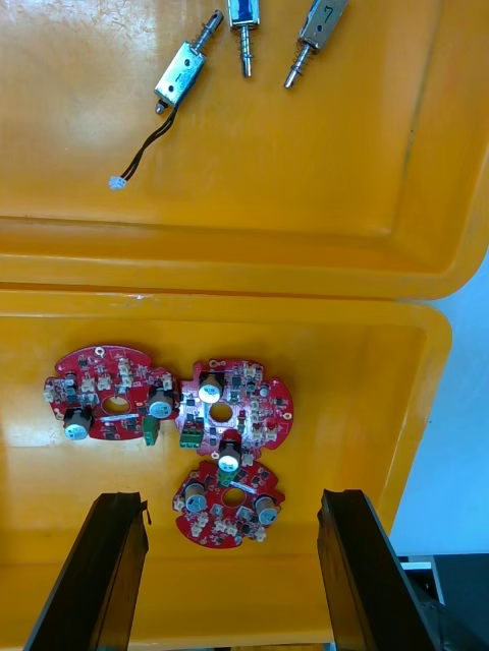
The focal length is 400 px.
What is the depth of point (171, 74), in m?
0.211
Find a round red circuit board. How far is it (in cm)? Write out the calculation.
Location: (260, 412)
Edge pixels: (180, 404), (292, 419)
Apparent size = sqrt((292 - 180)^2 + (419 - 404)^2) = 113 px
Real size ≈ 8.4 cm
Distance = focal length * real size / apparent size = 400 * 8.4 / 113 = 29.7 cm
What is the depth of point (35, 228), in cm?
23.3
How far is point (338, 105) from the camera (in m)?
0.232
